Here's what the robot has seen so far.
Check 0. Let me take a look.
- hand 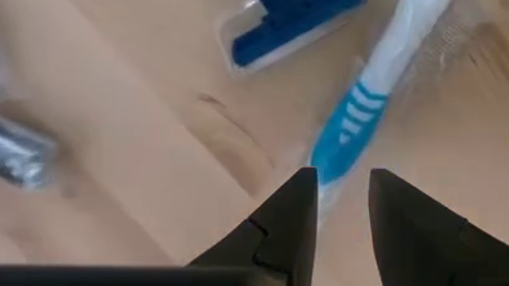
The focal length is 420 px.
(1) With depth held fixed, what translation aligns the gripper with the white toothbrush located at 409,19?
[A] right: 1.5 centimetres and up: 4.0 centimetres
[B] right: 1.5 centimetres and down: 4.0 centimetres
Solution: A
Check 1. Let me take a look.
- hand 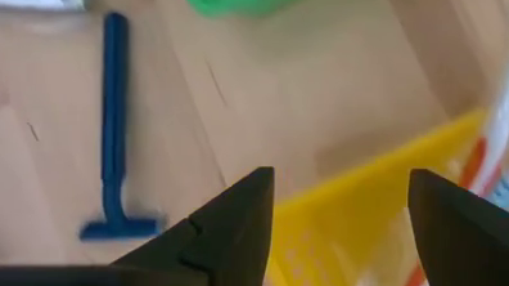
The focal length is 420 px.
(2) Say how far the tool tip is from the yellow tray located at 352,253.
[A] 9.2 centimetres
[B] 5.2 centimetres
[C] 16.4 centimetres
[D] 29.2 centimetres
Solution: A
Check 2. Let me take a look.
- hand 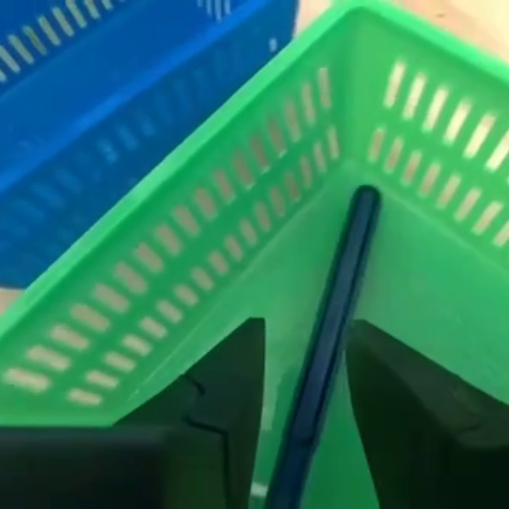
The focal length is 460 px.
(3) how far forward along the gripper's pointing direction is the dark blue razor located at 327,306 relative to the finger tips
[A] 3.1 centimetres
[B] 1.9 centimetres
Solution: A
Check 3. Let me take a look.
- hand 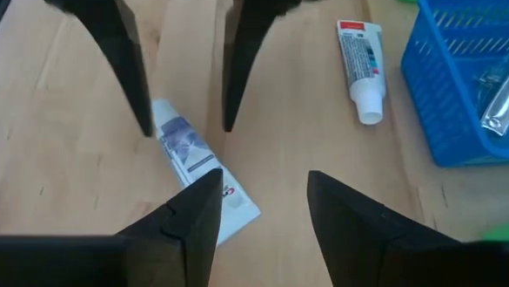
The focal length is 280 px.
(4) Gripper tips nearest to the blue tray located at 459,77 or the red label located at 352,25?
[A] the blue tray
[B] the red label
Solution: A
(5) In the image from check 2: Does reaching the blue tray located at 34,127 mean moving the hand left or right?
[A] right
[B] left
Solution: B
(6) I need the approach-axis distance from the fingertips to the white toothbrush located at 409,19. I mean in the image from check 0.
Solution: 1.4 centimetres
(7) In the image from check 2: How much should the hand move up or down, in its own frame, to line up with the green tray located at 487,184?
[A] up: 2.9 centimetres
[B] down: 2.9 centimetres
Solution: A
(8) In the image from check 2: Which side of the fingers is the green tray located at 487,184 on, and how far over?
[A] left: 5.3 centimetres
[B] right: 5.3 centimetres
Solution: B
